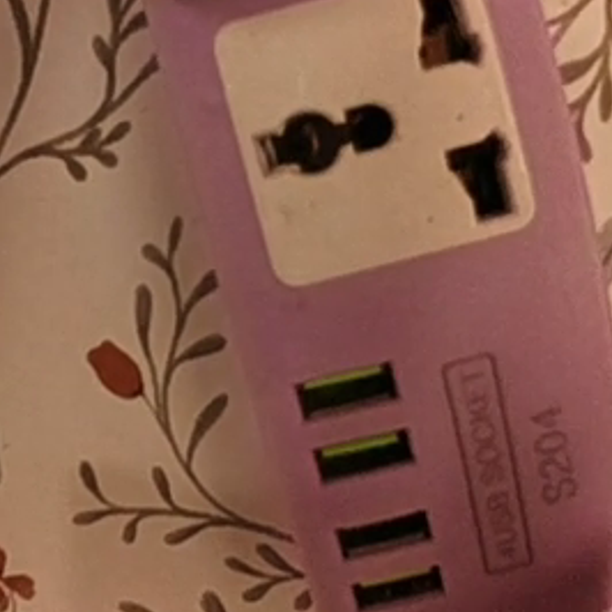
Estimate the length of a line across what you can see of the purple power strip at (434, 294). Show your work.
True size ≈ 4.8 cm
Endpoints: (236, 344), (598, 253)
Size in pixels = √((598 - 236)² + (344 - 253)²) = 373 px
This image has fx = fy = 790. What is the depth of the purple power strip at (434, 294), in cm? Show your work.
Depth = focal length · true size / size in pixels = 790 · 4.8 / 373 = 10.2 cm
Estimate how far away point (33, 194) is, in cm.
13.0
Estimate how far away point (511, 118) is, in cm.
9.4
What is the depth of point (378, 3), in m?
0.093
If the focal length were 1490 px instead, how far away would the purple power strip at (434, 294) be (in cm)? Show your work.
Depth = focal length · true size / size in pixels = 1490 · 4.8 / 373 = 19.2 cm
